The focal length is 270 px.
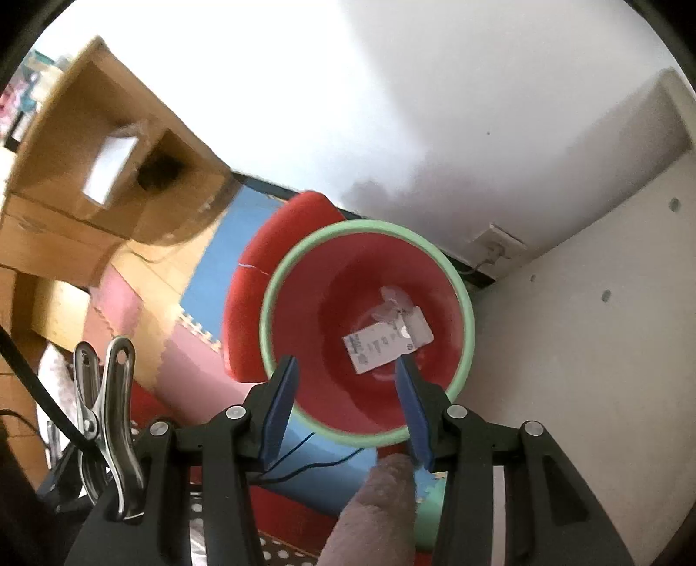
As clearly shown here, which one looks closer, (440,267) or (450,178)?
(440,267)

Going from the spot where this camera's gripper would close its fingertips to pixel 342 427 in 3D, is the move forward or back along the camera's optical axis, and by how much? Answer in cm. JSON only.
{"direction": "forward", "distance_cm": 15.2}

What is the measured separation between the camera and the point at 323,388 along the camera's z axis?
0.386 metres

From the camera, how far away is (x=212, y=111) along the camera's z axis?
429 mm

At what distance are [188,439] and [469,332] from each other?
0.250 metres

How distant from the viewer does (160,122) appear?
1.547 feet

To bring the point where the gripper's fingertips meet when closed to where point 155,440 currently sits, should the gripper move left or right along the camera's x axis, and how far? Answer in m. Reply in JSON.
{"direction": "left", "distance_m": 0.061}

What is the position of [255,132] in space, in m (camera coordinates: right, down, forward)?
(-0.196, -0.336, 0.471)

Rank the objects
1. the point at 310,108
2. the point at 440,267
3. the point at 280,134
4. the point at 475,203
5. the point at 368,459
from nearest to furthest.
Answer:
the point at 440,267 → the point at 310,108 → the point at 475,203 → the point at 280,134 → the point at 368,459

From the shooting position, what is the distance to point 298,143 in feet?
1.494

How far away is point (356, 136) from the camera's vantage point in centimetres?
36.1

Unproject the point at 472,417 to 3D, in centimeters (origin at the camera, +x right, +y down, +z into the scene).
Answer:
(4.0, 4.0, 7.3)

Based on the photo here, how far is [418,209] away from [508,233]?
18.4cm

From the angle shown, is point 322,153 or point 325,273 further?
point 322,153

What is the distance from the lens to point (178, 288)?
36.39 inches

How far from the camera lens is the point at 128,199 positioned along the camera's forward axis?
0.760 metres

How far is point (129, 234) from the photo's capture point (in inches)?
34.06

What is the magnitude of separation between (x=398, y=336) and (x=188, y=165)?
0.977m

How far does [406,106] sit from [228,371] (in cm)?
40.0

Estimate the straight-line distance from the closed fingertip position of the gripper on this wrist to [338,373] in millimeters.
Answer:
350

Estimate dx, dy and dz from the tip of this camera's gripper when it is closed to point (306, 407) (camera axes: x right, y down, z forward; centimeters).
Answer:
(-5.3, 10.4, 17.4)

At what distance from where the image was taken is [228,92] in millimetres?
344

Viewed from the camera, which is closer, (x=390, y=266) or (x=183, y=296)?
(x=390, y=266)

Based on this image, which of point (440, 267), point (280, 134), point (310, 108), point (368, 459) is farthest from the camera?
point (368, 459)

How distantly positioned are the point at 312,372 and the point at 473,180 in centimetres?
37.2

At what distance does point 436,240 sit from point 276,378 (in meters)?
0.569

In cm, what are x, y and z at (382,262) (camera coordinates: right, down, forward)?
(5.2, -4.5, 41.6)
